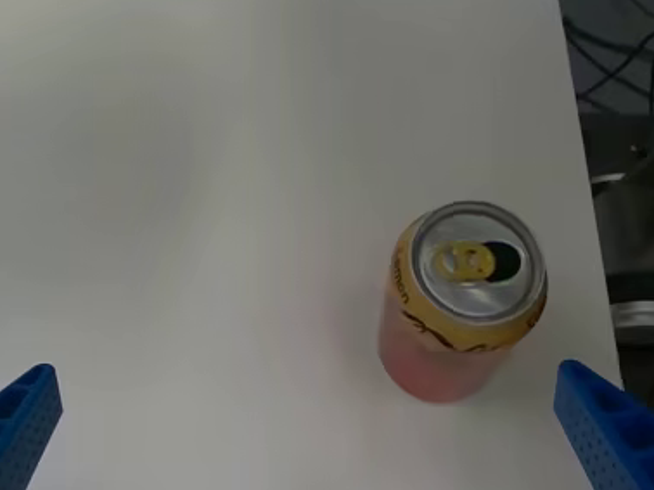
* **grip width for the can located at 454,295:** 0.06 meters
